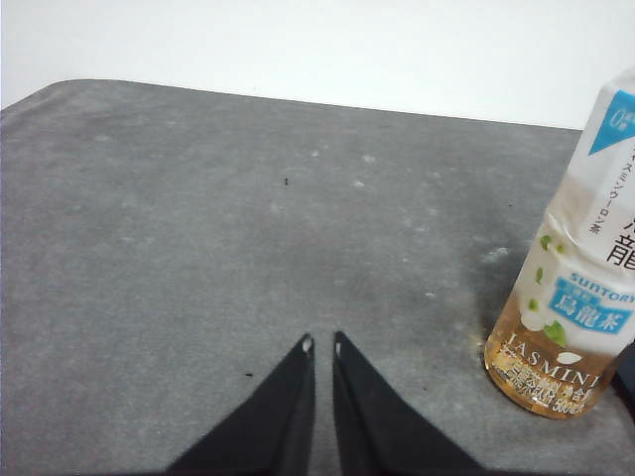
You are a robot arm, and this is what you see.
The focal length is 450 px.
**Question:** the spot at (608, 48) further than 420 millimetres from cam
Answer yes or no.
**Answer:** Yes.

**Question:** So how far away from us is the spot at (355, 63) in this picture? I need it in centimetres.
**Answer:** Depth: 66.5 centimetres.

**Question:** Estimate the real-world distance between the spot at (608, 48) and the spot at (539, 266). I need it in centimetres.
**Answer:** 61.8 centimetres

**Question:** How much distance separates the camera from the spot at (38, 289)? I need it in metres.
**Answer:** 0.295 metres.

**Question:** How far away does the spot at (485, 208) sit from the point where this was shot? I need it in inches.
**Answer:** Looks like 18.2 inches.

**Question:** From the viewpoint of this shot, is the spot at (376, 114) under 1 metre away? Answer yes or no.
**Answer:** Yes.

